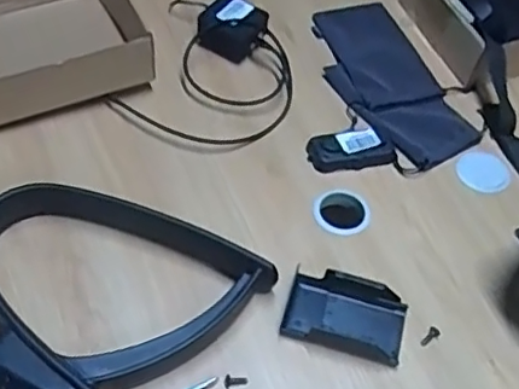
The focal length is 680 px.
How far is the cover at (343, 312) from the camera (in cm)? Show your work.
Endpoints: (288, 297), (403, 329)
Real span ~ 12.7 cm
Apparent span = sqrt((403 - 288)**2 + (329 - 297)**2) = 119 px
Depth = focal length * real span / apparent span = 680 * 12.7 / 119 = 72.6 cm
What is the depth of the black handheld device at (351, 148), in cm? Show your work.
Endpoints: (308, 160), (392, 145)
Real span ~ 10.7 cm
Apparent span = sqrt((392 - 308)**2 + (160 - 145)**2) = 85 px
Depth = focal length * real span / apparent span = 680 * 10.7 / 85 = 85.6 cm
